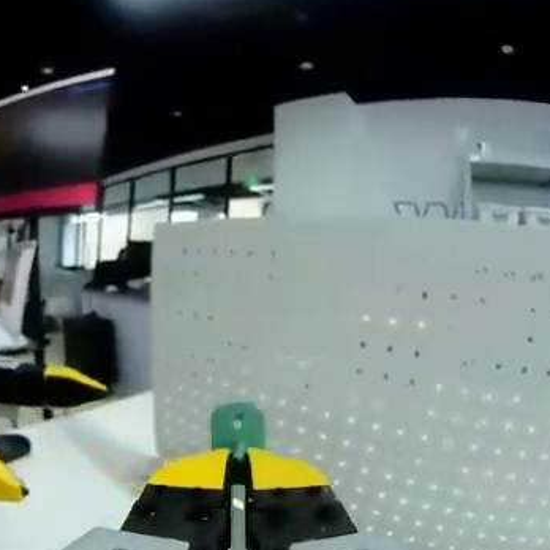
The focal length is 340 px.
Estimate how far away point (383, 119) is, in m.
2.423
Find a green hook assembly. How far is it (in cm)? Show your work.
Location: (236, 427)
Edge pixels: (210, 430), (264, 430)
Apparent size = 264 - 210 = 54 px
Actual size ≈ 2.4 cm
Distance = focal length * actual size / apparent size = 340 * 2.4 / 54 = 15.1 cm
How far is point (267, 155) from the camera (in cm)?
373.6
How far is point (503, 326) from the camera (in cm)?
20.7
